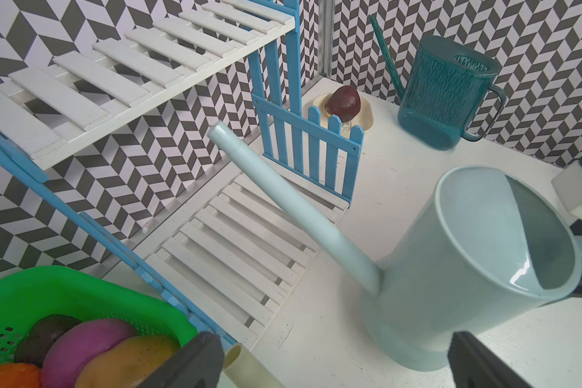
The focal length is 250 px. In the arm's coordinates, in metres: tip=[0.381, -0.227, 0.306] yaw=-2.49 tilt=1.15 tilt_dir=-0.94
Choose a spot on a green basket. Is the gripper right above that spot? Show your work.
Green basket: at (36, 293)
Where the gripper would land: (302, 380)
Gap right in the picture ≈ -0.303 m
Gap up in the picture ≈ 0.070 m
Picture right, in the arm's axes = (cos(yaw), sin(yaw)) = (cos(-2.49), sin(-2.49)) = (-0.795, -0.606)
Picture up, in the arm's axes = (-sin(yaw), cos(yaw)) = (0.606, -0.795)
Move = gap right × picture right + gap up × picture up = -0.303 × (-0.795, -0.606) + 0.070 × (0.606, -0.795) = (0.283, 0.128) m
Goal = tip + move = (0.381, -0.227) + (0.283, 0.128) = (0.664, -0.099) m
Length of the move = √(0.283² + 0.128²) = 0.311 m
Lined up (within 0.02 m)? 0.311 ≥ 0.02, so no
